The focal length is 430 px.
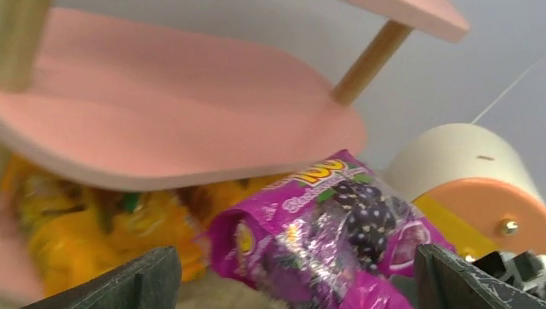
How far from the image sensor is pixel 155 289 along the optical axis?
4.99 inches

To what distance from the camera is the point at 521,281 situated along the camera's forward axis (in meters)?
0.330

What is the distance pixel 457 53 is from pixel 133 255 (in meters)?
0.635

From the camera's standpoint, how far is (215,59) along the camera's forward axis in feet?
1.467

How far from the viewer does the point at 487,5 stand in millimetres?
684

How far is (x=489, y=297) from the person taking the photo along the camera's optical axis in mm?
87

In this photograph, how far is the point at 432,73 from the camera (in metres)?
0.764

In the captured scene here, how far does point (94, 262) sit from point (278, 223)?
0.585 feet

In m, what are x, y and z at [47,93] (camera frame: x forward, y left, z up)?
(0.296, 0.144, 0.038)

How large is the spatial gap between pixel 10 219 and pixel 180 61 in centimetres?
20.3

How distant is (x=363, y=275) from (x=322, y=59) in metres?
0.516

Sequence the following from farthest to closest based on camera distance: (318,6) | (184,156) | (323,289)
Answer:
(318,6) > (184,156) > (323,289)

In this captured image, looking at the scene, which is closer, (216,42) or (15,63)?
(15,63)

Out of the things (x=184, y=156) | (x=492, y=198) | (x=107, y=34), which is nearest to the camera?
(x=184, y=156)

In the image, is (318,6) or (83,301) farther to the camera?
(318,6)

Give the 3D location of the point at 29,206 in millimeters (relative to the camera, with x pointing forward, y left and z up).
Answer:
(365, 195, -43)

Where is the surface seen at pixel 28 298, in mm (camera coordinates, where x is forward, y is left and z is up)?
(362, 197, -118)

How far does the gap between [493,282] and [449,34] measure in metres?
0.319

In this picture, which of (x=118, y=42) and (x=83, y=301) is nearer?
(x=83, y=301)

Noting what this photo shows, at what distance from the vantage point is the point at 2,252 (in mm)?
376

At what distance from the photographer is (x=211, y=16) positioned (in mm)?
608

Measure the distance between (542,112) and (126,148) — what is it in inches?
30.39

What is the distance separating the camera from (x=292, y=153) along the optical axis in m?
0.400
